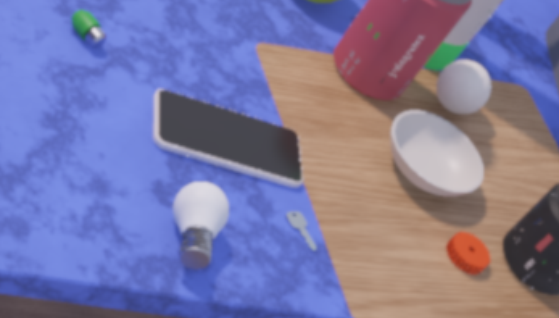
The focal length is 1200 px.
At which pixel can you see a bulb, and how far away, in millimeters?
[198, 221], 962 millimeters

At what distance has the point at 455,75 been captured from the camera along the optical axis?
1266 mm

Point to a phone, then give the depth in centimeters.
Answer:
[226, 138], 108.8 centimeters

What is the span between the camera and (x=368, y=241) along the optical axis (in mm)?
1100

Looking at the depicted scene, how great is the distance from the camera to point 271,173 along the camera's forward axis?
1085 millimetres

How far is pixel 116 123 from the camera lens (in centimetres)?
104.6

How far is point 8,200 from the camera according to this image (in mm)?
930

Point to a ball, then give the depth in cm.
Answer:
(463, 87), 126.2 cm

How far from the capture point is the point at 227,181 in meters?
1.064
